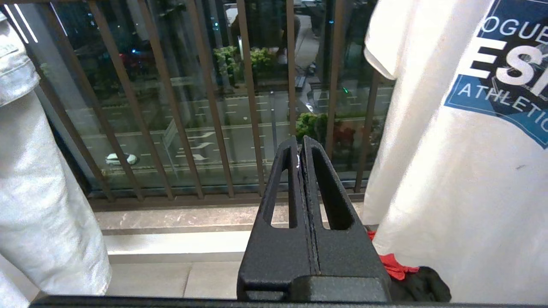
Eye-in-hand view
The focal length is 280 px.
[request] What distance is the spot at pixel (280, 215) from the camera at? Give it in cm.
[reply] Estimated at 109.8 centimetres.
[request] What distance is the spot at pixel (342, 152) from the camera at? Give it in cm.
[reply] Estimated at 105.9 centimetres.
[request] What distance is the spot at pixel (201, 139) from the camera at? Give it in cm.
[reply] Estimated at 102.1 centimetres.
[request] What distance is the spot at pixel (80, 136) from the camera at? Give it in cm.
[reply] Estimated at 102.7 centimetres.
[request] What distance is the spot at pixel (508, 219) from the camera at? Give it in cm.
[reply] Estimated at 40.7 centimetres.
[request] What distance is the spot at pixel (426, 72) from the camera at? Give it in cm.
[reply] Estimated at 43.1 centimetres.
